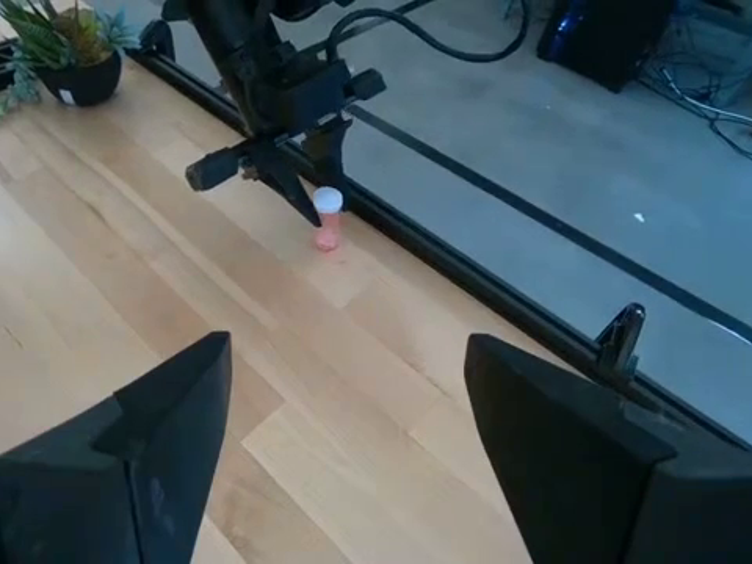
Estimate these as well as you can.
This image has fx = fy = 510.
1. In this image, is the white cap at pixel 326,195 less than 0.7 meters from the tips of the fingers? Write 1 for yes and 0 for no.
1
